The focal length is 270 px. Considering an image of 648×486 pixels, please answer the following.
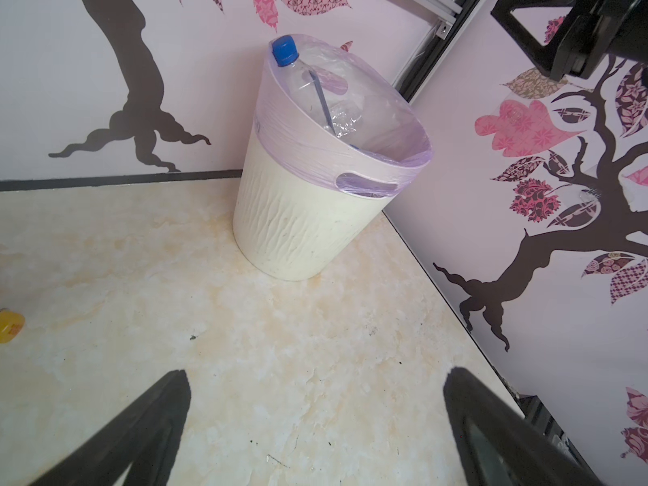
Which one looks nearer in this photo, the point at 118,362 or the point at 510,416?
the point at 510,416

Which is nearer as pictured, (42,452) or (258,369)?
(42,452)

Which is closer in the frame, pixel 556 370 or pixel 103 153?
pixel 103 153

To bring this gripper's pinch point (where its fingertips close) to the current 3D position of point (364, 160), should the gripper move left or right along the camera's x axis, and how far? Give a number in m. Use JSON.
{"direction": "right", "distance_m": 0.048}

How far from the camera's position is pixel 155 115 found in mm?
462

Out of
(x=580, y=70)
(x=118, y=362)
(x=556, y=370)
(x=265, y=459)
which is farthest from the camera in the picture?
(x=556, y=370)

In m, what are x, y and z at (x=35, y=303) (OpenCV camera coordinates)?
(-0.363, 0.072, 0.328)

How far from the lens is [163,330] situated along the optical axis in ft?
1.248

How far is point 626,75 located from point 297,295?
0.668 meters

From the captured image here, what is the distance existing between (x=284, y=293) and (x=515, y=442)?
0.452 meters

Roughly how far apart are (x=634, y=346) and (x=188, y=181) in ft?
2.961

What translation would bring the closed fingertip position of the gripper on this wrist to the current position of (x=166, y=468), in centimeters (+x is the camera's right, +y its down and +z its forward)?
(-4.6, 1.9, -1.1)

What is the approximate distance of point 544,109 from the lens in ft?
1.818

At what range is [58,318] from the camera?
13.07 inches

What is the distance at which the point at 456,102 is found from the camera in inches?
26.36

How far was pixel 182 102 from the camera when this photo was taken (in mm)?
470

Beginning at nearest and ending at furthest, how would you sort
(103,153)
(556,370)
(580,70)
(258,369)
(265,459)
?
(580,70) < (265,459) < (258,369) < (103,153) < (556,370)

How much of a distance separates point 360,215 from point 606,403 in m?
0.649

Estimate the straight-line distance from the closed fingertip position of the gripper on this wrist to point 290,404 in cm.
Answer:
36.2

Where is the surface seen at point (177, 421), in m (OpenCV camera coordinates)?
(-0.049, 0.056, 0.091)

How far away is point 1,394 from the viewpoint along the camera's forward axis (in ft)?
0.913

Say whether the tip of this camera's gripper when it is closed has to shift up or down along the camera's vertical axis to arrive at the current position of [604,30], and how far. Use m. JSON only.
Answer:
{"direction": "up", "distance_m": 0.175}

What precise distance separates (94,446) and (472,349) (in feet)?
2.448

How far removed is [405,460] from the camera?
44.6 centimetres

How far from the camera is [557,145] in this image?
552mm

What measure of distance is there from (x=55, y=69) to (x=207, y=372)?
44.0 cm

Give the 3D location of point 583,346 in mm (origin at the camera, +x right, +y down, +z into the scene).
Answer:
(533, 199, 587)
